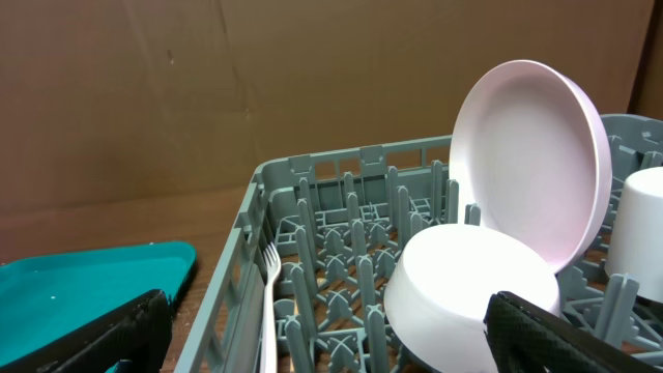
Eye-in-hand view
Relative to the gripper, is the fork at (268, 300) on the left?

Yep

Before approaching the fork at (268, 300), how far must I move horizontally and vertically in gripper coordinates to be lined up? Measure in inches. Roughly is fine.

2 left, then 6 down

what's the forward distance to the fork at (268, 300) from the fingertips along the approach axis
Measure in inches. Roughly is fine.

6

